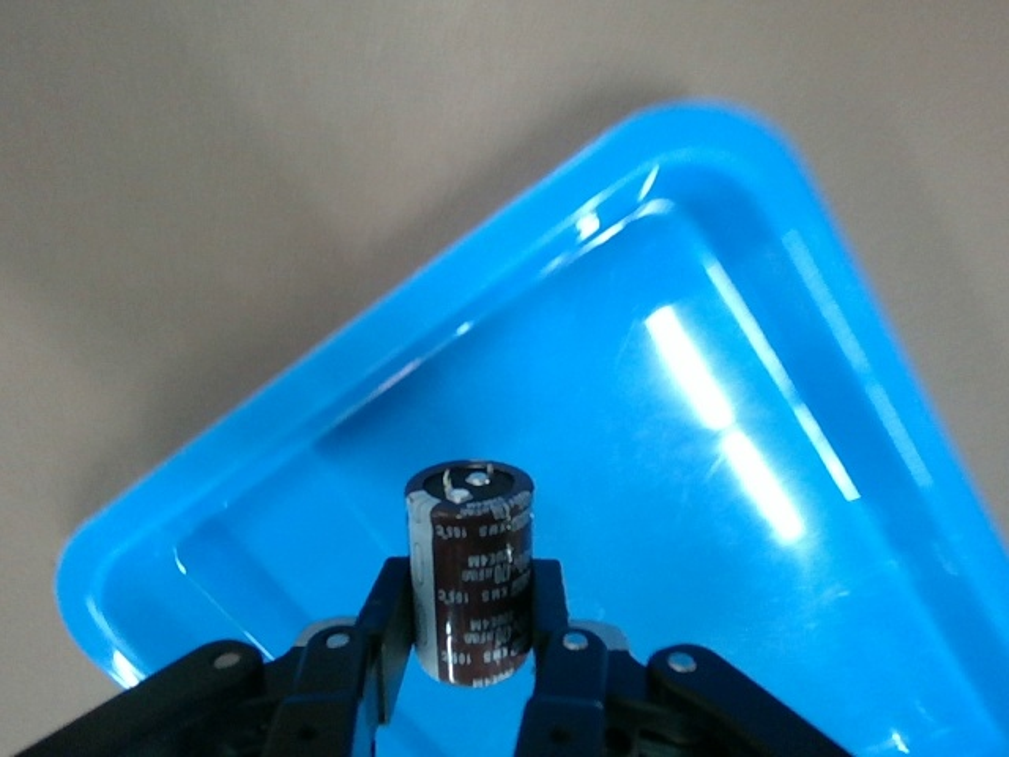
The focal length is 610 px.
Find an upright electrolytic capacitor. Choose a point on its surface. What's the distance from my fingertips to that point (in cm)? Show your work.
Where the fingertips would meet: at (471, 616), depth ≈ 16.4 cm
Upright electrolytic capacitor: at (469, 570), depth ≈ 13.4 cm
Forward = object depth - fingertip depth = 13.4 - 16.4 = -3.0 cm
Right of the fingertips ≈ 0.1 cm
Down from the fingertips ≈ -2.2 cm
Straight-line distance = sqrt(forward^2 + right^2 + down^2) = sqrt((-3.0)^2 + 0.1^2 + (-2.2)^2) = 3.7 cm
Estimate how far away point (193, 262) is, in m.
0.192
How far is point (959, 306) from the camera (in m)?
0.198
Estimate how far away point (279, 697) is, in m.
0.108
